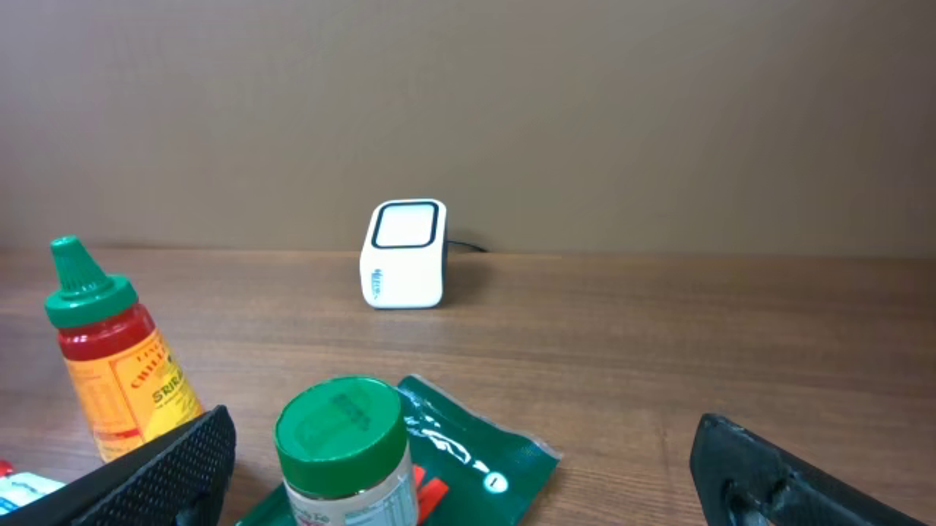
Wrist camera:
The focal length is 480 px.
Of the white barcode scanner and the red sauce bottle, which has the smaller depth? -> The red sauce bottle
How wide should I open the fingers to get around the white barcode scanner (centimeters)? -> 9.3 centimetres
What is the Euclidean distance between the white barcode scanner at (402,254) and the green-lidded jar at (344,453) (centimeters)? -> 30.5 centimetres
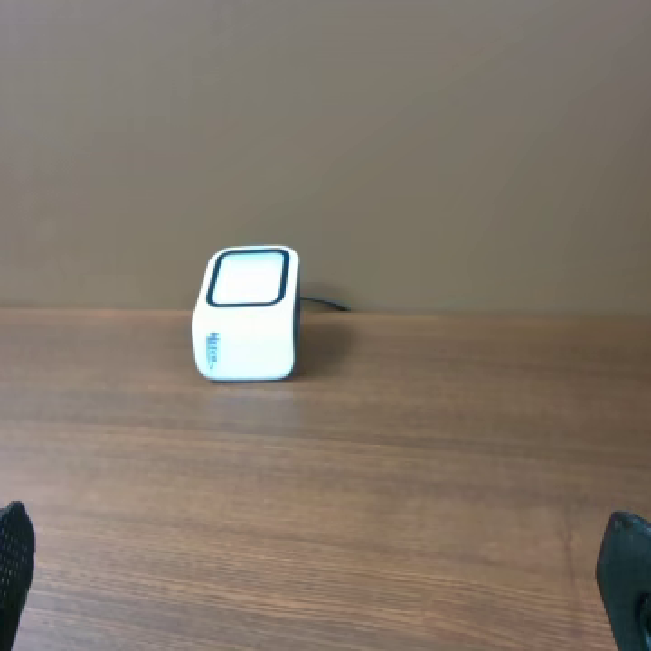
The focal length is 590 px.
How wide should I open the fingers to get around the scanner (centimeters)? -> 9.3 centimetres
